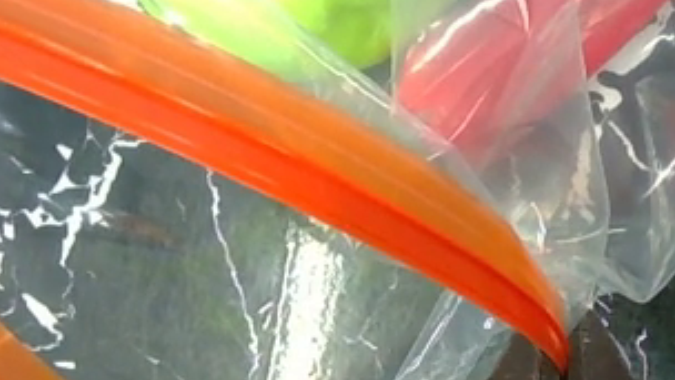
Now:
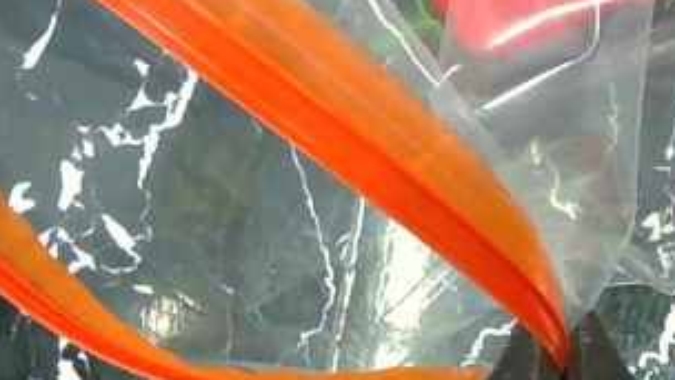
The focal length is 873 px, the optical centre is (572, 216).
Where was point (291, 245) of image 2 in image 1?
[216, 315]
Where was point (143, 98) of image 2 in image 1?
[66, 181]
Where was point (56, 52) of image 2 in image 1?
out of view
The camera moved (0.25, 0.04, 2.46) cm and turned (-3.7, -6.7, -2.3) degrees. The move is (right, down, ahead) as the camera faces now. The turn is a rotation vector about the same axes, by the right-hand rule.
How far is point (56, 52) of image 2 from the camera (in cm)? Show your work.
Same point in image 1: out of view, so can't triangulate
Estimated depth: about 23.5 cm
